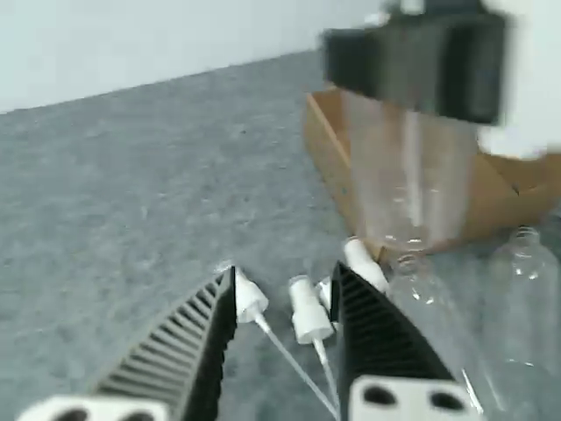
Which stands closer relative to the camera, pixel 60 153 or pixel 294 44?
pixel 60 153

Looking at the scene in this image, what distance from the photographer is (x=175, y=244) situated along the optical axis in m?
0.310

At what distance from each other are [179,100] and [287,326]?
0.294m

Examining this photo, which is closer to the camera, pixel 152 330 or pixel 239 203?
pixel 152 330

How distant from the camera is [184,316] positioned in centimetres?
9.9

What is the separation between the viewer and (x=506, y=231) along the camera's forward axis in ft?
0.990

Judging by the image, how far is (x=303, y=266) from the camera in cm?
29.6

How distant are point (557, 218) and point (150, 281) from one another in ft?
1.032

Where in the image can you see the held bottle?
[409, 175]

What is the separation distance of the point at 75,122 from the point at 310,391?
360 millimetres

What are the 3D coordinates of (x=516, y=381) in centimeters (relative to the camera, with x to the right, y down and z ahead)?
(14.2, 10.1, 23.7)

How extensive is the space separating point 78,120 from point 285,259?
280 millimetres

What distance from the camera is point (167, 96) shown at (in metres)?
0.450

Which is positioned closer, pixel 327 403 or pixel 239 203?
pixel 327 403

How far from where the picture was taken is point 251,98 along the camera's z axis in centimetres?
45.4

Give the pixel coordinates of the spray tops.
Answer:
[307,311]

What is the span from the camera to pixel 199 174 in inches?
14.34

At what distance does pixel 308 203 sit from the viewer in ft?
1.097

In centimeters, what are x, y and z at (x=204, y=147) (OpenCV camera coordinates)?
(-7.4, -6.5, 39.3)
